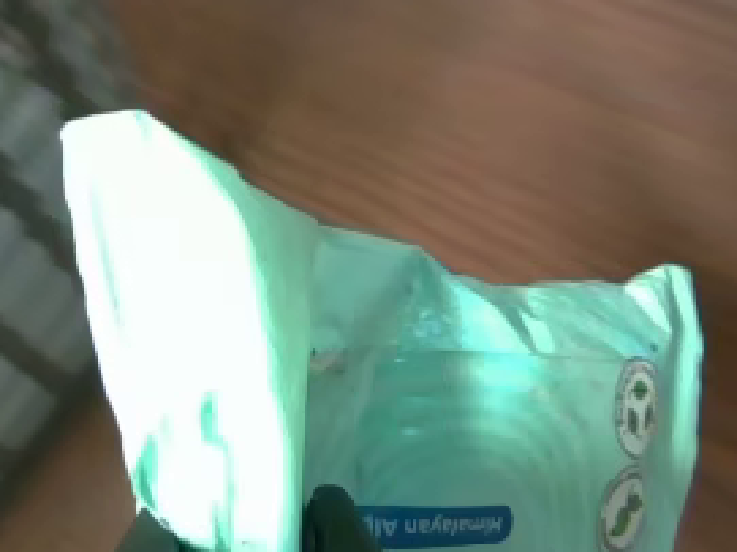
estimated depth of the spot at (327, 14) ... 0.461 m
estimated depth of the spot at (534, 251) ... 0.387 m
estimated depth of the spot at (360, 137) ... 0.424 m
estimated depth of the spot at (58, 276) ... 0.304 m
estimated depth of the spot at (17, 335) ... 0.299 m
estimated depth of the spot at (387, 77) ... 0.437 m
